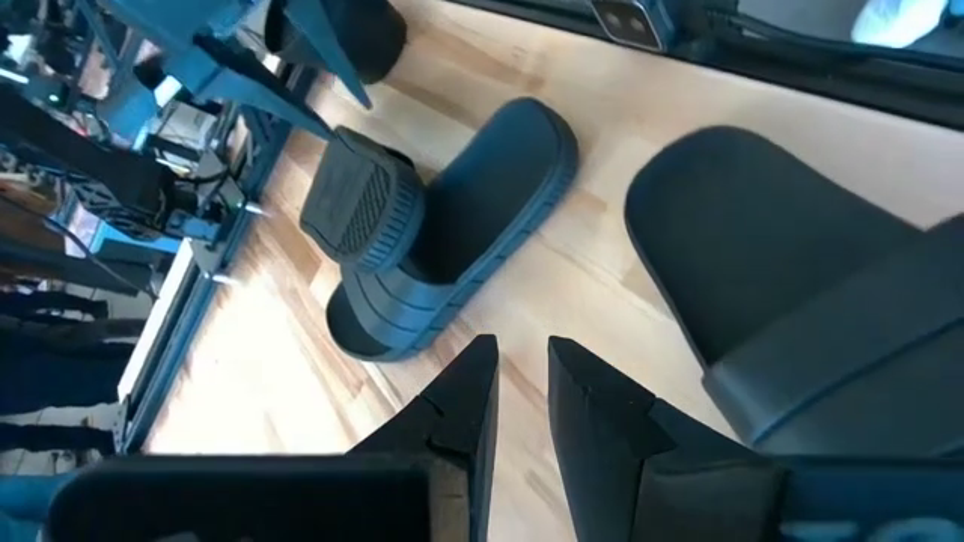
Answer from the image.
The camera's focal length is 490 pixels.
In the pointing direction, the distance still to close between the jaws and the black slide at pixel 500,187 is 23.3 centimeters.
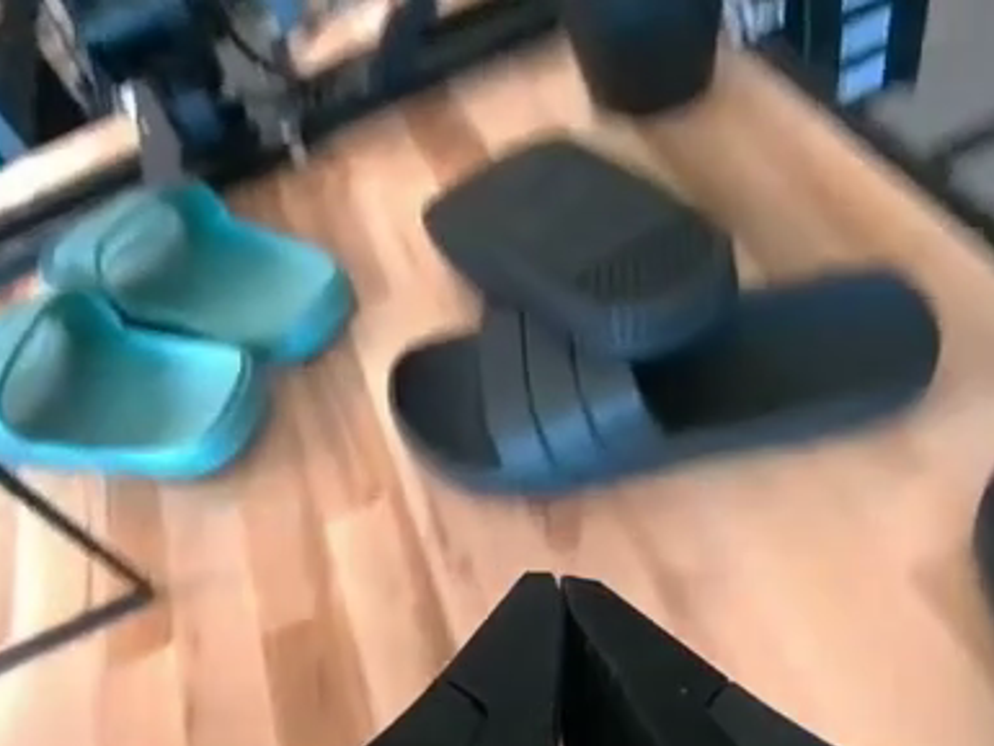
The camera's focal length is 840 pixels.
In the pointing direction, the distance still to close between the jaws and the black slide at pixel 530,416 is 26.1 centimeters.
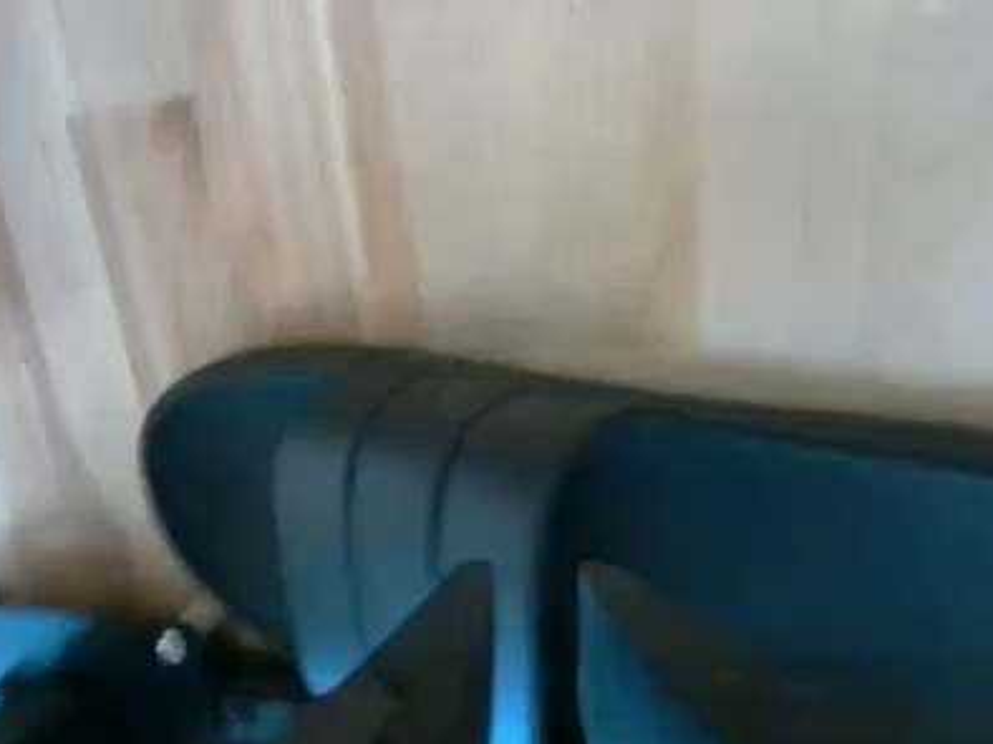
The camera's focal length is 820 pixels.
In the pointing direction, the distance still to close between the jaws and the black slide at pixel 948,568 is 7.4 centimeters.
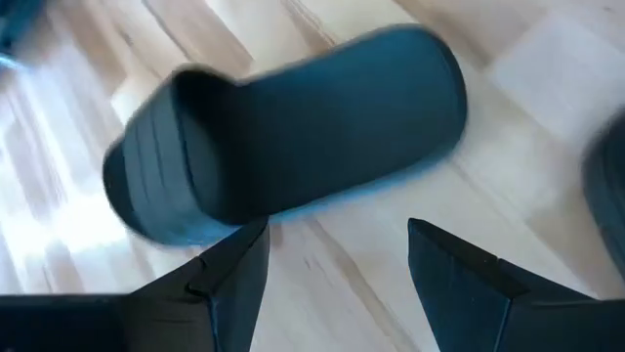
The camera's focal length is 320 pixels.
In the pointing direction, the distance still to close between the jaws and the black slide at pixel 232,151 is 8.8 centimeters.
